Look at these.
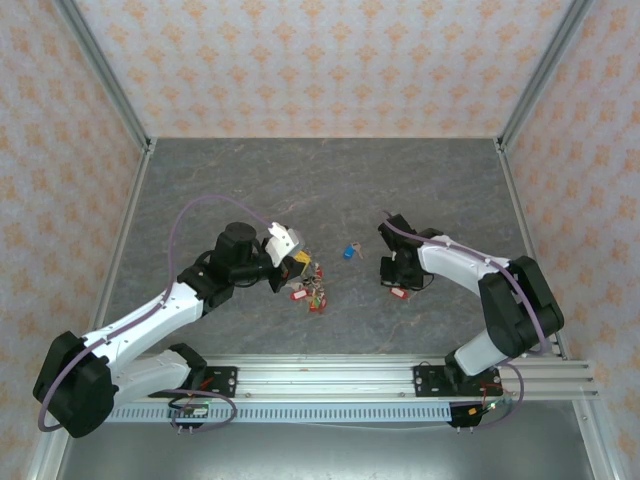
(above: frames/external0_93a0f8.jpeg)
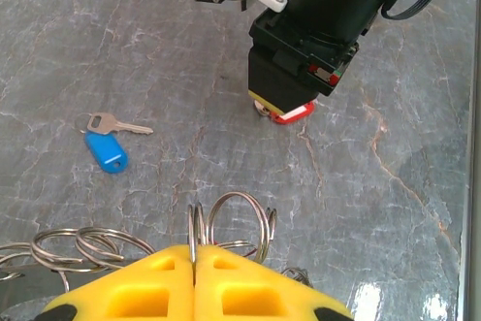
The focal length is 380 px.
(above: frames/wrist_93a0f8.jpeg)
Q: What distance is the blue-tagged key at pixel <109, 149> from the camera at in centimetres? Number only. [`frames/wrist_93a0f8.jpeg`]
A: 30.2
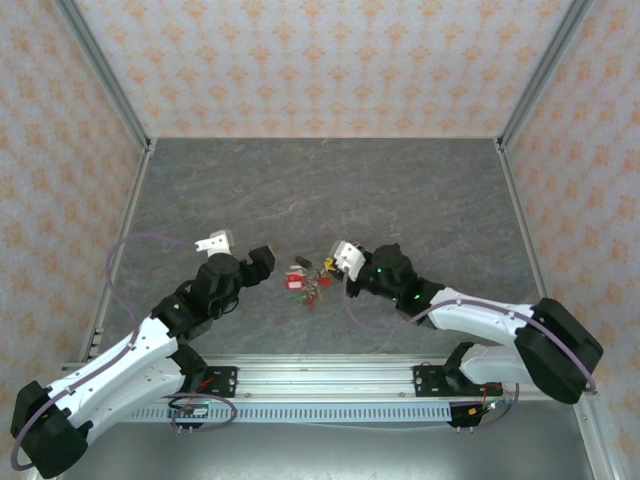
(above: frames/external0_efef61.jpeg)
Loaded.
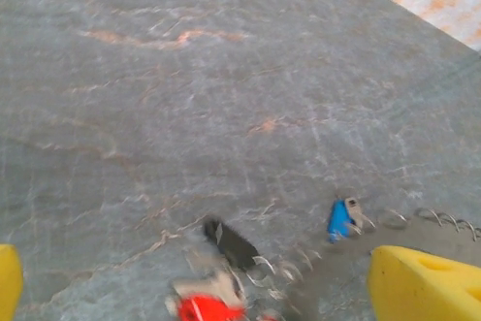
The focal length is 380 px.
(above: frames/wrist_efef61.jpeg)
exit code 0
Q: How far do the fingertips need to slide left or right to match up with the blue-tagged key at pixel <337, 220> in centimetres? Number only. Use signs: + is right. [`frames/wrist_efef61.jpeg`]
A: 12.8
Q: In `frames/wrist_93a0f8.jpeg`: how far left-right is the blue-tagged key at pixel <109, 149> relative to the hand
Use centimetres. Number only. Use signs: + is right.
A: -6.8
